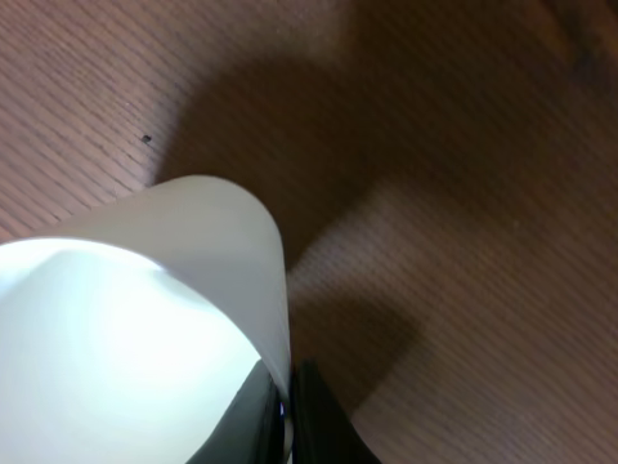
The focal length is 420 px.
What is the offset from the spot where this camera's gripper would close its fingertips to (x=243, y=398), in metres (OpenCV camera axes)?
(-0.004, -0.004, -0.020)

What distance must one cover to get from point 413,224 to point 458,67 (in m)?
0.05

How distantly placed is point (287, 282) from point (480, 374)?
8.8cm

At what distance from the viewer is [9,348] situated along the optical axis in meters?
0.10

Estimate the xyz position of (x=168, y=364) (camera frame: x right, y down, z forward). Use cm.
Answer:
(-4.8, 4.5, 13.9)

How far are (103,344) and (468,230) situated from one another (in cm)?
12.9

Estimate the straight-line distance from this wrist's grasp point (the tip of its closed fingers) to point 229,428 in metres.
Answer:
0.03

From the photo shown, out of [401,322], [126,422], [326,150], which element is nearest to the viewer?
[126,422]

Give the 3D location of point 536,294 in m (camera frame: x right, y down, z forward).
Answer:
(0.084, 0.023, 0.160)

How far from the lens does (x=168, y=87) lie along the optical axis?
0.14 metres

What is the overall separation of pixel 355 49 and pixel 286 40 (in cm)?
2.2

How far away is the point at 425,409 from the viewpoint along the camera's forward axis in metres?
0.18

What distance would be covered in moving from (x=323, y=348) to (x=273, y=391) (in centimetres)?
9.9

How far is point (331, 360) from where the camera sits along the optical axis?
17.7 cm

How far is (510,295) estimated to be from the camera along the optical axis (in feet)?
0.53

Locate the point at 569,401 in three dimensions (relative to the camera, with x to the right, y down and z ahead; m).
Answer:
(0.107, 0.070, 0.178)

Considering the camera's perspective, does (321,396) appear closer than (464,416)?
Yes

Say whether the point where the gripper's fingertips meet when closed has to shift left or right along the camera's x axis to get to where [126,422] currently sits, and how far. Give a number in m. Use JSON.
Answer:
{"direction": "left", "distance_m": 0.046}

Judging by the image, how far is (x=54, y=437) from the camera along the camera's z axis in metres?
0.10

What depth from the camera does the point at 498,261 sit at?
15.6 cm

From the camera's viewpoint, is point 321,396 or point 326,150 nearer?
point 321,396

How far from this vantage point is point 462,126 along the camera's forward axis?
13.9 cm

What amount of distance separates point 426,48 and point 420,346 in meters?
0.11

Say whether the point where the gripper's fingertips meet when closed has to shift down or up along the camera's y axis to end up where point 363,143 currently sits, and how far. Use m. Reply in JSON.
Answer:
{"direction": "up", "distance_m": 0.064}

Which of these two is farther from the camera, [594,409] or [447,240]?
[594,409]

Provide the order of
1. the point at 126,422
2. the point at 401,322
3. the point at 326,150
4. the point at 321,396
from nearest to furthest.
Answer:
the point at 321,396, the point at 126,422, the point at 326,150, the point at 401,322

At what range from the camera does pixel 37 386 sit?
108mm
